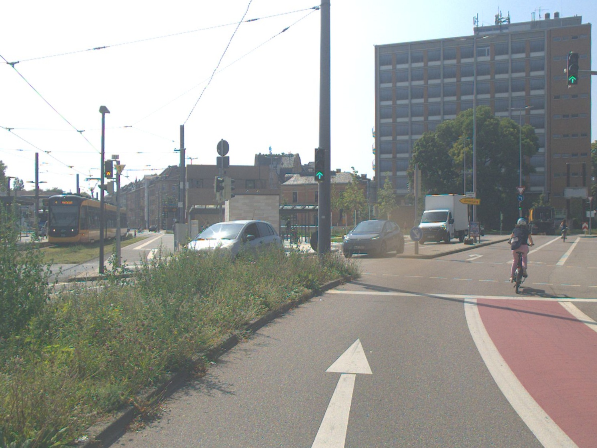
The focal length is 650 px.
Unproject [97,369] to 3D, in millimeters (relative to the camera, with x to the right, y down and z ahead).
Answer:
(-1742, 1206, 5703)

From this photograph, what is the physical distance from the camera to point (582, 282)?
1672 cm

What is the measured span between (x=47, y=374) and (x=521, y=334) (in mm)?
6591

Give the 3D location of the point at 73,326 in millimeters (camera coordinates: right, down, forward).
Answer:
(-2460, 1068, 7211)

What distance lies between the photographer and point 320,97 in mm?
17092

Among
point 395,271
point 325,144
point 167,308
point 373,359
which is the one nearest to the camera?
point 167,308

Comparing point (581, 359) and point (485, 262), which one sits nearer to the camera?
point (581, 359)

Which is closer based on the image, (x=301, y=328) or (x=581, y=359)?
(x=581, y=359)

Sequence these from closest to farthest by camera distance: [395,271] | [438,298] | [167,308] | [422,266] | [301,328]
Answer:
[167,308], [301,328], [438,298], [395,271], [422,266]

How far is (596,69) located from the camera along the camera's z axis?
17.3 meters

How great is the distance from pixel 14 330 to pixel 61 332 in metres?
0.79

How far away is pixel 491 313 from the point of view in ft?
36.2

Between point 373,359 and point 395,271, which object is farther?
point 395,271

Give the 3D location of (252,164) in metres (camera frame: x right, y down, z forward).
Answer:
(-5.18, -6.39, 73.54)

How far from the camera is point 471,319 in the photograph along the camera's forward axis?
10213mm

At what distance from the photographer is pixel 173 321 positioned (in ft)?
20.7

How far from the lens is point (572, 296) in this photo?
42.8 feet

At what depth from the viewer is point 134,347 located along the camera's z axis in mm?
6070

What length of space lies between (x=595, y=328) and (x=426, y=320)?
2495 millimetres

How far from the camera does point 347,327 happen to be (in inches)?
367

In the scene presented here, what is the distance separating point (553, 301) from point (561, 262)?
12310 millimetres

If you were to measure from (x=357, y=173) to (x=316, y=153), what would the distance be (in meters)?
38.3

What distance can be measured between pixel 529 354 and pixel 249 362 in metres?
3.28
